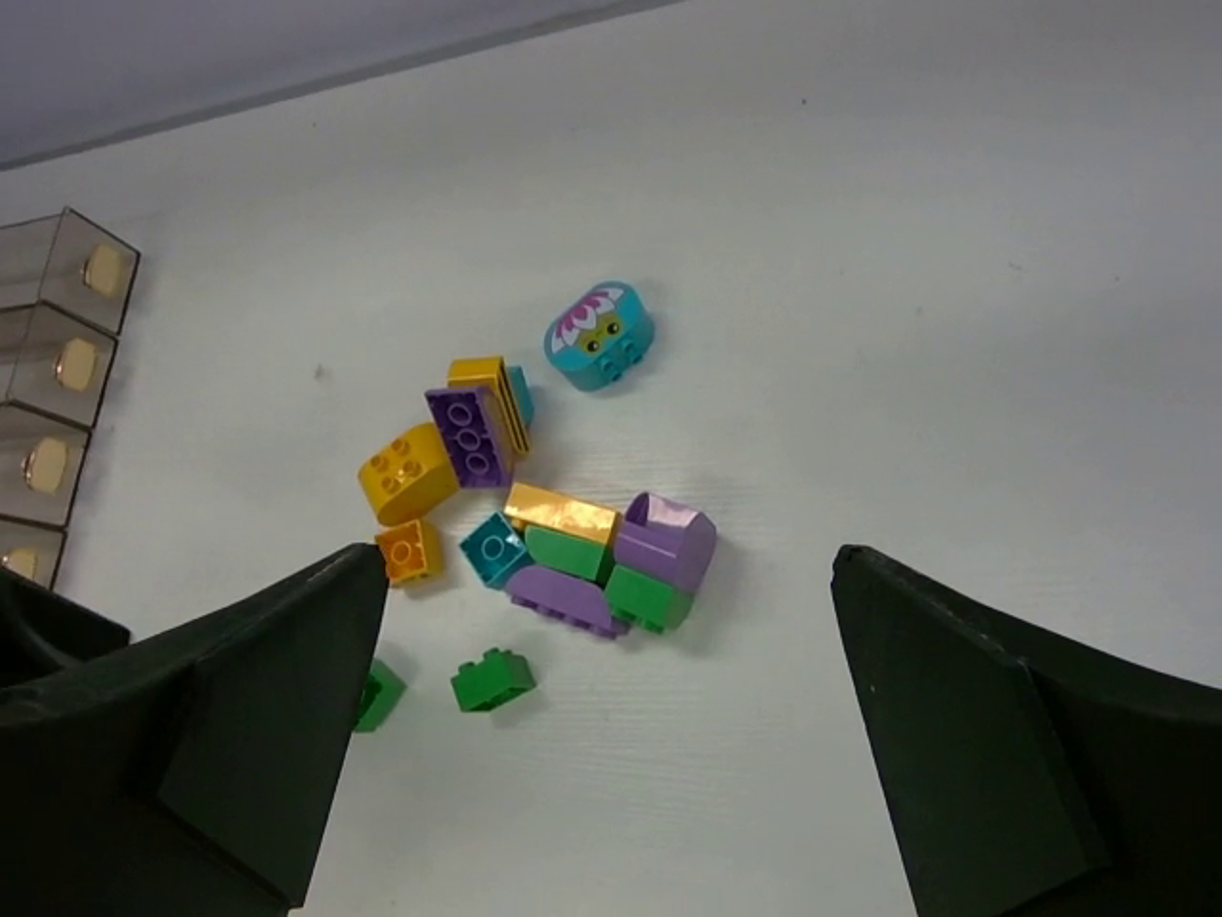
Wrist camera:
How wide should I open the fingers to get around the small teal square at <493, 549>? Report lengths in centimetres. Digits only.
3.2
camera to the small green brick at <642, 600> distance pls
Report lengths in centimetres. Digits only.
35.7
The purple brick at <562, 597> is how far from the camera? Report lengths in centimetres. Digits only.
38.6
